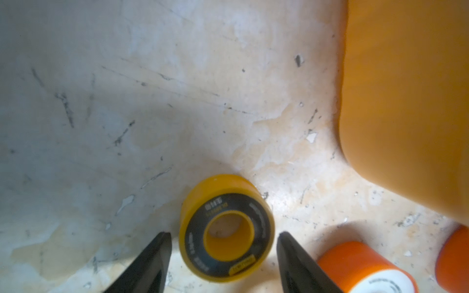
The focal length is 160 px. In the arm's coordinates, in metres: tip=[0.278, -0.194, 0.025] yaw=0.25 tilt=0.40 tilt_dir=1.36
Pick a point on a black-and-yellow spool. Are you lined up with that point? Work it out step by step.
Black-and-yellow spool: pixel (226, 228)
Where the gripper would land: (224, 227)
Error right in the image ≈ 0.001 m
Error up in the image ≈ 0.000 m
Image right, in the arm's axes = (cos(yaw), sin(yaw)) = (cos(0.25), sin(0.25)) = (0.969, 0.247)
Image up, in the arm's axes = (-sin(yaw), cos(yaw)) = (-0.247, 0.969)
Move = error right × image right + error up × image up = 0.001 × (0.969, 0.247) + 0.000 × (-0.247, 0.969) = (0.001, 0.000) m
Target = tip + move = (0.278, -0.194) + (0.001, 0.000) = (0.279, -0.194) m
Distance to move = √(0.001² + 0.000²) = 0.001 m
Lined up (within 0.02 m)? 0.001 < 0.02, so yes
